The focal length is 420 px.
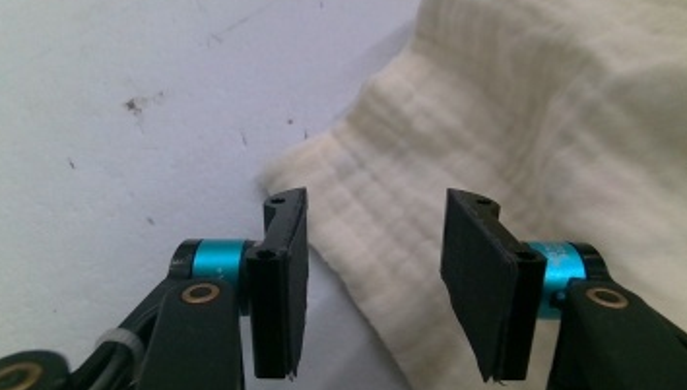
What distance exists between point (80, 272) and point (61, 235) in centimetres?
1.3

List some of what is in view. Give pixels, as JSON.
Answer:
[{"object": "cloth", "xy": [554, 117]}]

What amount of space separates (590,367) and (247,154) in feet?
0.358

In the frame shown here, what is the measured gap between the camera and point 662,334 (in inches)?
2.33

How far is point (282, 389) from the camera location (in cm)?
10.5

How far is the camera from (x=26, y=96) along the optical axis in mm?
137

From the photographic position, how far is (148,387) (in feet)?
0.164

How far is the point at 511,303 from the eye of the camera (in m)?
0.068

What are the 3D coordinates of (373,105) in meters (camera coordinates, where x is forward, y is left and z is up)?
(0.151, -0.011, 0.032)

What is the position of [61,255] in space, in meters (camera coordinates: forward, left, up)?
(0.114, 0.078, -0.017)

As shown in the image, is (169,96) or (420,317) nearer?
(420,317)

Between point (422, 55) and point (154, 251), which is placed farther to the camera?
point (422, 55)

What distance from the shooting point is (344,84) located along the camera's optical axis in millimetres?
157

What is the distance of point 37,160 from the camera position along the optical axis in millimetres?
127

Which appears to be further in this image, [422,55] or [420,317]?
[422,55]

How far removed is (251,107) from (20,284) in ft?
0.279

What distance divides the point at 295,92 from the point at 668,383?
0.429 feet

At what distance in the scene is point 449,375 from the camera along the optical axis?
0.112 metres
